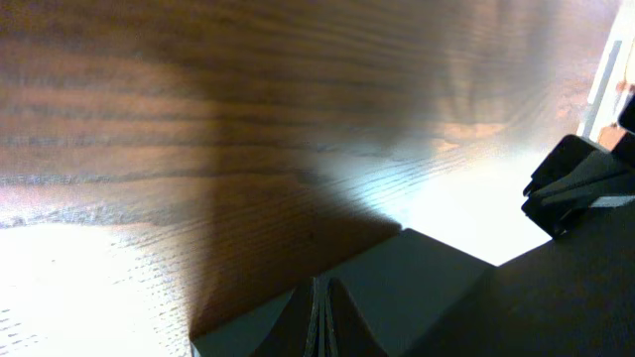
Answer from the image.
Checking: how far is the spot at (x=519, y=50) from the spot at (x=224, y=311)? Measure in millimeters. 411
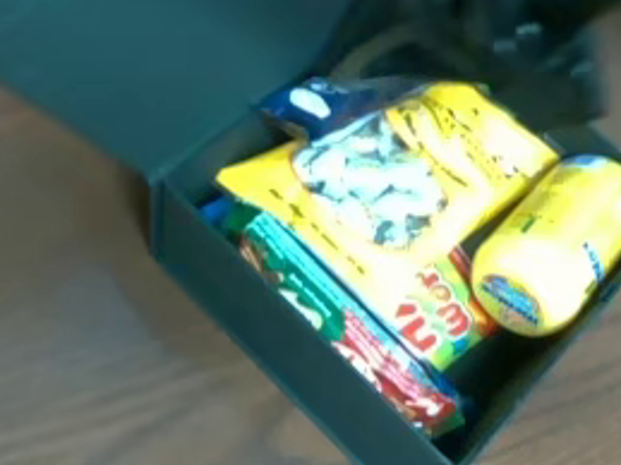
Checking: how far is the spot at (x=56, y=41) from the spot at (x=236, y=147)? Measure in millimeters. 140
